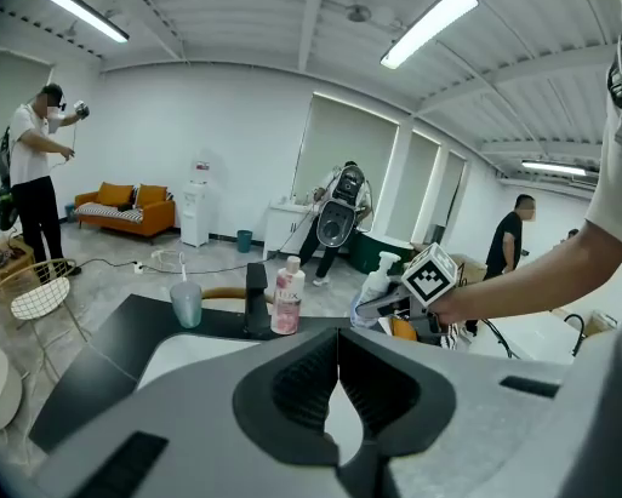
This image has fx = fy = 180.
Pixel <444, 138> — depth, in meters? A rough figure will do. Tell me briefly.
Its depth is about 2.6 m.

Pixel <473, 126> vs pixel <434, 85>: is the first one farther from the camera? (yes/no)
yes

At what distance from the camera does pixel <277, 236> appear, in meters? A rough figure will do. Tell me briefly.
About 2.4 m.

